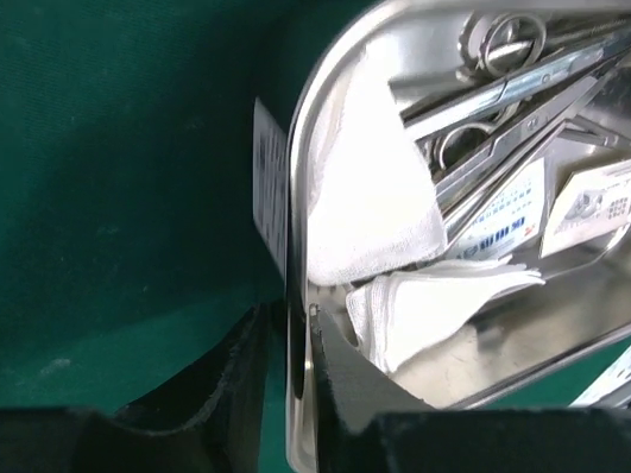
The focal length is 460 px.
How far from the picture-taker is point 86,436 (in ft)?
0.106

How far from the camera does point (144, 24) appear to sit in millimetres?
104

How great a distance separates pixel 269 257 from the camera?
0.512 ft

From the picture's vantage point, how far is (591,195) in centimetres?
21.8

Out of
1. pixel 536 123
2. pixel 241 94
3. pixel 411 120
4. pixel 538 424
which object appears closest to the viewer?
pixel 538 424

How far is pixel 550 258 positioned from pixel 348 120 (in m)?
0.162

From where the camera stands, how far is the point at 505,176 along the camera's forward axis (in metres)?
0.179

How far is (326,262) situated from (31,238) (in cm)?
7.9

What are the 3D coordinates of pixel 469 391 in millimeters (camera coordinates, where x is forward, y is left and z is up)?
(196, -66, -66)

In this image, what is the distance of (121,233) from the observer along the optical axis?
130 mm

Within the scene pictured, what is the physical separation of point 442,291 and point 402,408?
122mm

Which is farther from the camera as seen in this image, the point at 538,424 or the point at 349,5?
the point at 349,5

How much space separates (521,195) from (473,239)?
0.027 metres

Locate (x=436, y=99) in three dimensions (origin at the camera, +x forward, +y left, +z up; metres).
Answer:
(0.148, -0.039, 0.044)

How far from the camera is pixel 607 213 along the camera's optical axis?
235 millimetres

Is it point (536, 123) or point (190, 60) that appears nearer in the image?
point (190, 60)

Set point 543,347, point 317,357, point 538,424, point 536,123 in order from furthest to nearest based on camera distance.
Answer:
point 543,347
point 536,123
point 317,357
point 538,424

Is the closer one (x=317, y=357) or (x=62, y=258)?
(x=317, y=357)

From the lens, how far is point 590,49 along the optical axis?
16.4 centimetres

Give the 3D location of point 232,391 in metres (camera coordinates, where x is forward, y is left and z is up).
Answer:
(0.081, 0.014, -0.027)

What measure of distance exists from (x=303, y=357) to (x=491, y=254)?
11.5 centimetres

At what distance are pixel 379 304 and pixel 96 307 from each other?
3.84 inches

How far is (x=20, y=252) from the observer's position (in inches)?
4.73
